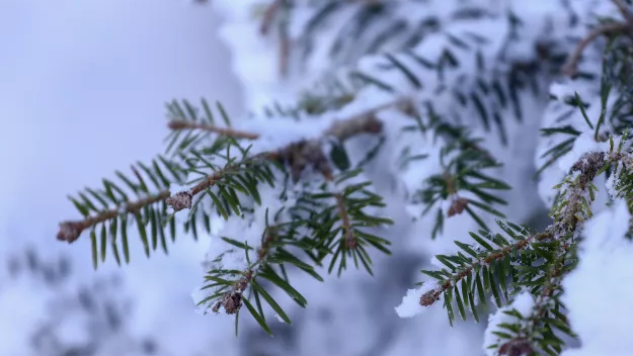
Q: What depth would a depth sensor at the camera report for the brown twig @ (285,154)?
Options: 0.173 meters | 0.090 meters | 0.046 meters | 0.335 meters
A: 0.335 meters
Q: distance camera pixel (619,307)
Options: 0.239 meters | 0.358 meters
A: 0.239 meters
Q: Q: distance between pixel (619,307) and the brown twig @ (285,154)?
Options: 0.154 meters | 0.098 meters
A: 0.154 meters
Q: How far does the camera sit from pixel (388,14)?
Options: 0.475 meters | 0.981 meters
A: 0.475 meters
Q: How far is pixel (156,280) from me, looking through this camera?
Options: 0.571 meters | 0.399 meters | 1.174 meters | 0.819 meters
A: 0.571 meters
